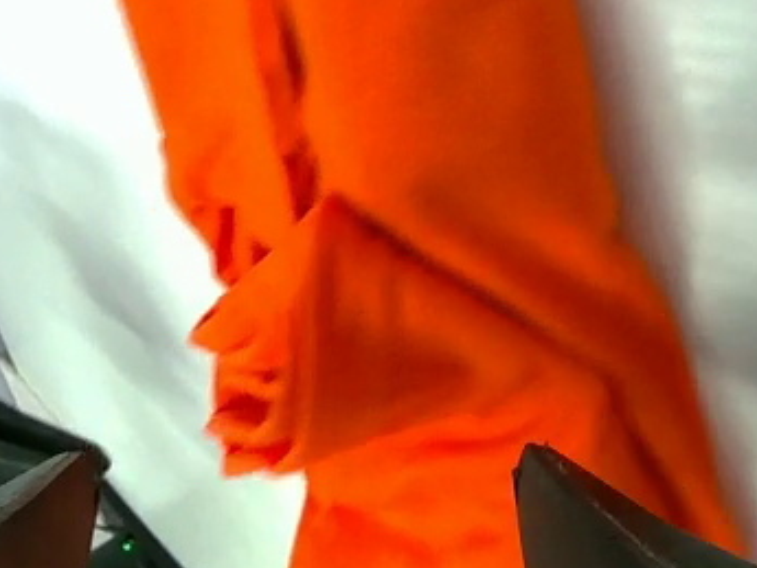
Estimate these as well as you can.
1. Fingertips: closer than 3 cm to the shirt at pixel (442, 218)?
no
